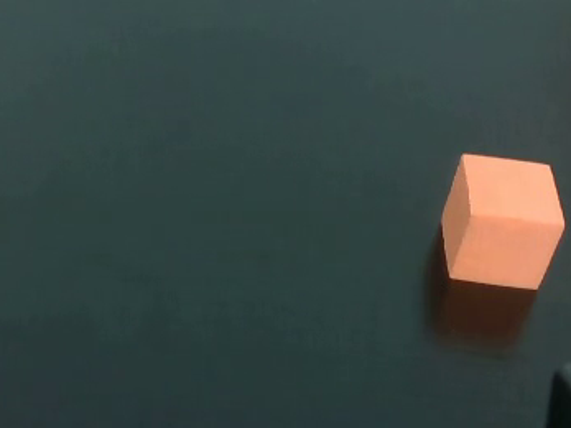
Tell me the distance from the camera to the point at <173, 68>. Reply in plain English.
Along the camera's viewing axis, the point at <173, 68> is 19.7 inches out.

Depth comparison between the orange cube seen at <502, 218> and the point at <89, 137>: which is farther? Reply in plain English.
Measured from the camera, the farther of the orange cube seen at <502, 218> and the point at <89, 137> is the point at <89, 137>.

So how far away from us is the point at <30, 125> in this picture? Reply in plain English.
From where the picture was taken, the point at <30, 125> is about 17.8 inches away.

